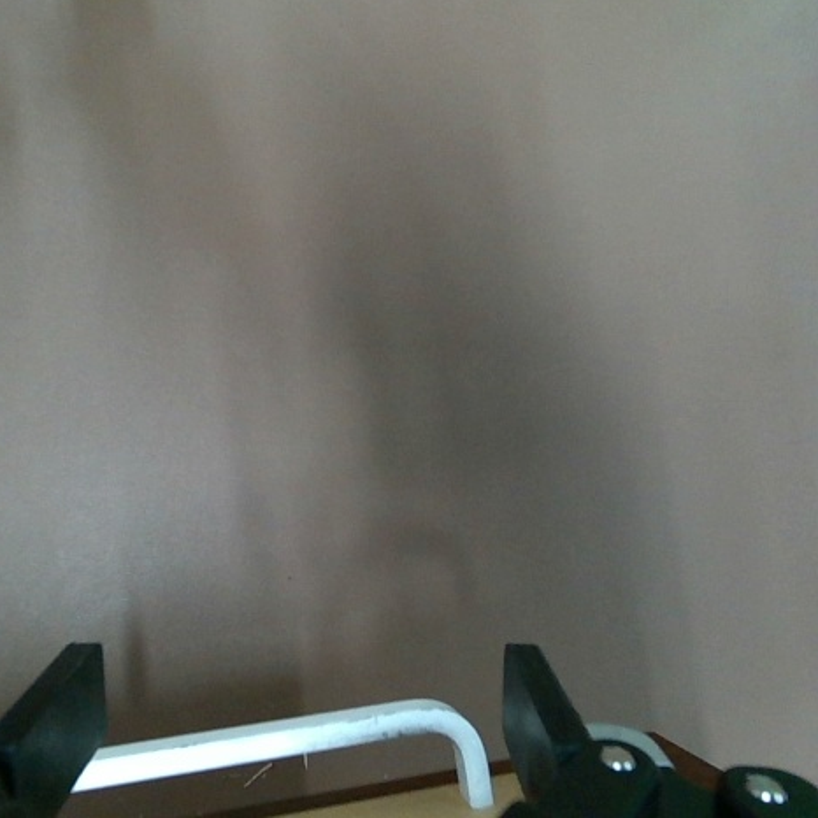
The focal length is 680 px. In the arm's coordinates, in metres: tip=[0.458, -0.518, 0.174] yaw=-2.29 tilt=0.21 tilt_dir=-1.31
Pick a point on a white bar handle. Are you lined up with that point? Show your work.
White bar handle: at (325, 731)
Where the gripper would land: (287, 559)
Offset right in the image ≈ 0.009 m
Offset up in the image ≈ -0.039 m
Image right, in the arm's axes = (cos(yaw), sin(yaw)) = (cos(-2.29), sin(-2.29)) = (-0.659, -0.752)
Image up, in the arm's axes = (-sin(yaw), cos(yaw)) = (0.752, -0.659)
Move = offset right * image right + offset up * image up = 0.009 * (-0.659, -0.752) + (-0.039) * (0.752, -0.659) = (-0.035, 0.019) m
Target = tip + move = (0.458, -0.518) + (-0.035, 0.019) = (0.423, -0.499) m
Distance to move = sqrt((-0.035)^2 + 0.019^2) = 0.040 m
Lined up (within 0.02 m)? 0.040 >= 0.02, so no
